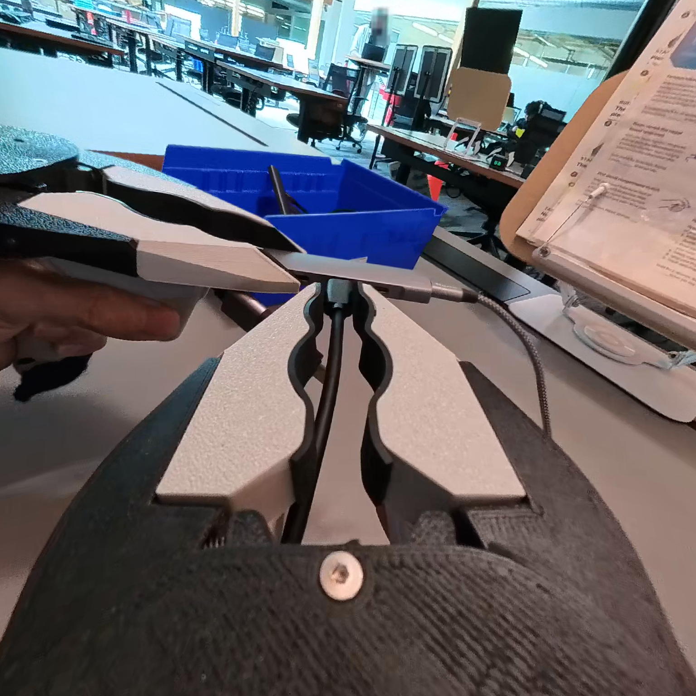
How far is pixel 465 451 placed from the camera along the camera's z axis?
7.3 cm

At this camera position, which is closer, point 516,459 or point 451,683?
point 451,683

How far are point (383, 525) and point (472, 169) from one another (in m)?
1.853

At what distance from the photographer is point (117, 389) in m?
0.254

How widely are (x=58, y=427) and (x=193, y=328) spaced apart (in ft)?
0.411

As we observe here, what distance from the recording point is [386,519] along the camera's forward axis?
225 millimetres

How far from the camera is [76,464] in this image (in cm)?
21.0

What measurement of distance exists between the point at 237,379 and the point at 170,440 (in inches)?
0.78

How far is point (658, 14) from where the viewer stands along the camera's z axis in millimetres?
587

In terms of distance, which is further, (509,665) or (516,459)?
(516,459)

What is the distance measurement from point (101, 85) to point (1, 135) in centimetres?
125.2

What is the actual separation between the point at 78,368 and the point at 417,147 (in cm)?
210.3

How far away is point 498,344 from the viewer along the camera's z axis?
430 millimetres

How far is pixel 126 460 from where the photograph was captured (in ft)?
0.229

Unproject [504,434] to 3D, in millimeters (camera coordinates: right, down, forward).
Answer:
(32, 17, 76)

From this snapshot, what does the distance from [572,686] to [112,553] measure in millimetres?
62

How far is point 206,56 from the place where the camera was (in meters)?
3.469

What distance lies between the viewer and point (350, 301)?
14.1 cm

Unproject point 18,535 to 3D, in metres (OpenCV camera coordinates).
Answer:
(-0.157, 0.088, 0.179)

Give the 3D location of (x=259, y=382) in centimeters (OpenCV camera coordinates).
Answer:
(-2.1, 0.7, 8.7)
